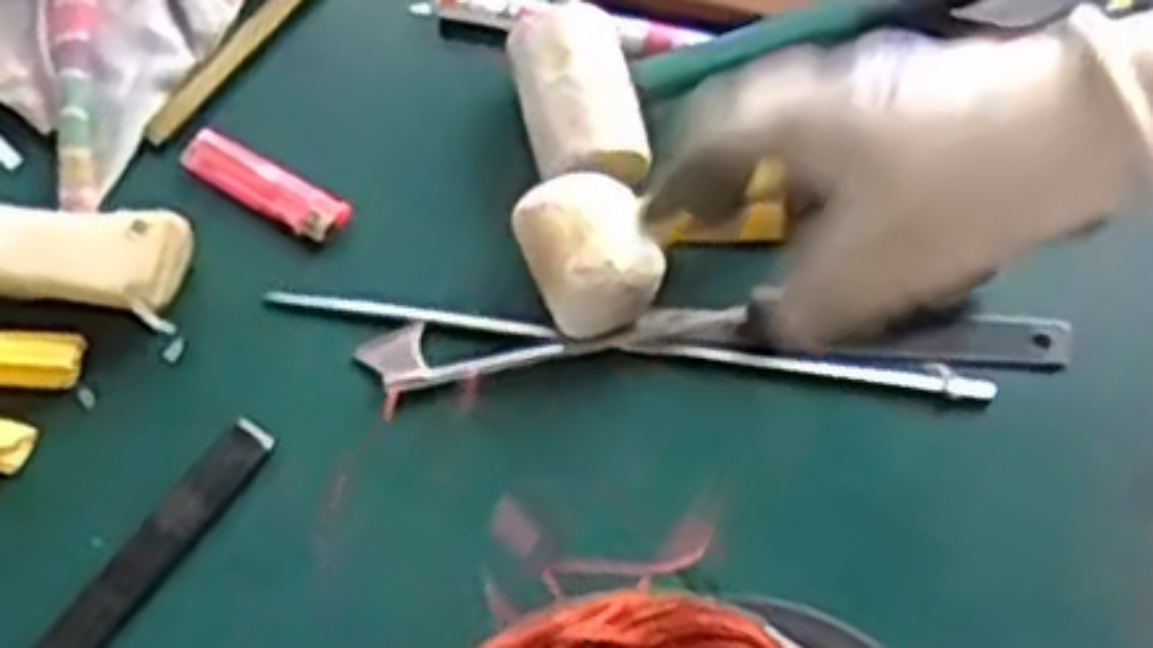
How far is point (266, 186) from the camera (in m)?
0.718
